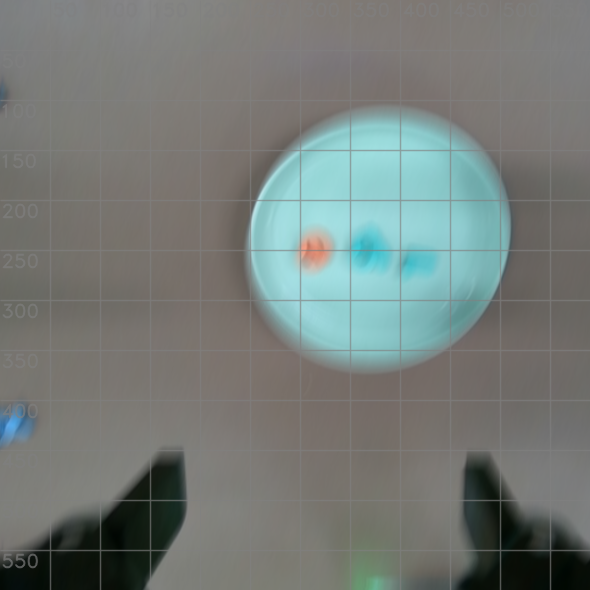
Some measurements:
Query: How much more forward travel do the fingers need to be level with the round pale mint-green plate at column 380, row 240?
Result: 226 millimetres
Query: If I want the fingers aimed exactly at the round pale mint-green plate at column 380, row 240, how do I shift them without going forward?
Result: right 29 millimetres; up 79 millimetres
